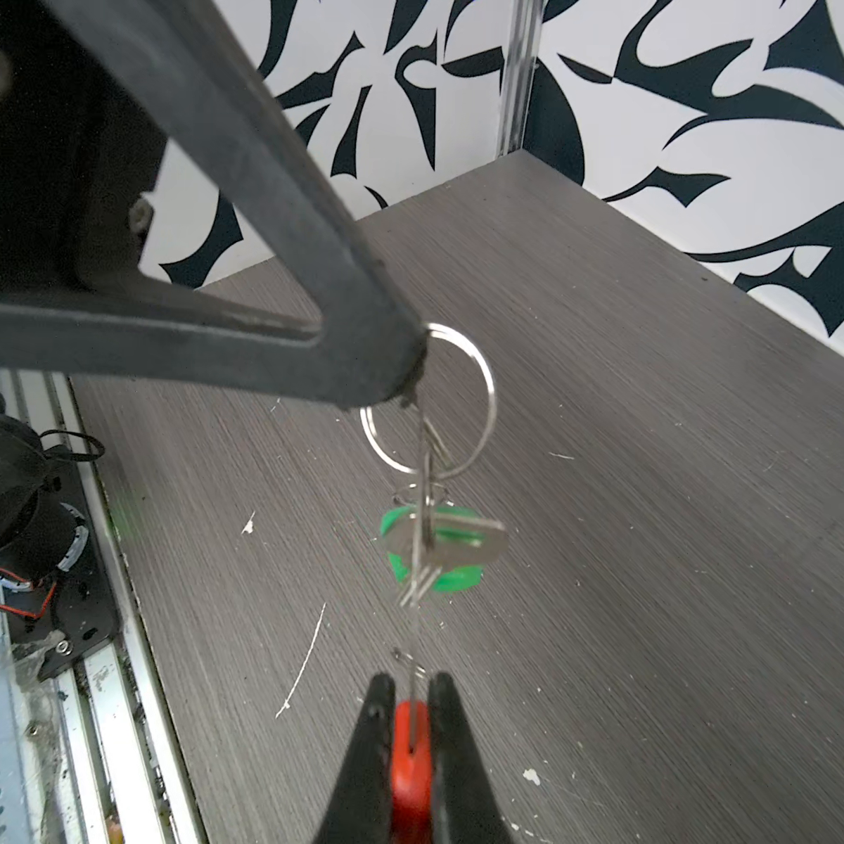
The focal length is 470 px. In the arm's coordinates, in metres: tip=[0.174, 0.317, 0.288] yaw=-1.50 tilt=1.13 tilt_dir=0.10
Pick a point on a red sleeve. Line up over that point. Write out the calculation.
Red sleeve: pixel (414, 757)
Going straight down, the gripper lands at: (426, 781)
Error right in the image ≈ 0.002 m
Error up in the image ≈ -0.011 m, ignoring height (the point only appears above the landing spot because of the viewpoint)
Image right, in the arm's axes = (cos(yaw), sin(yaw)) = (cos(-1.50), sin(-1.50)) = (0.071, -0.997)
Image up, in the arm's axes = (-sin(yaw), cos(yaw)) = (0.997, 0.071)
Move = error right × image right + error up × image up = 0.002 × (0.071, -0.997) + (-0.011) × (0.997, 0.071) = (-0.011, -0.003) m
Target = tip + move = (0.174, 0.317) + (-0.011, -0.003) = (0.163, 0.314) m
Length of the move = √((-0.011)² + (-0.003)²) = 0.011 m
Lined up before the move (within 0.02 m)? 0.011 < 0.02, so yes
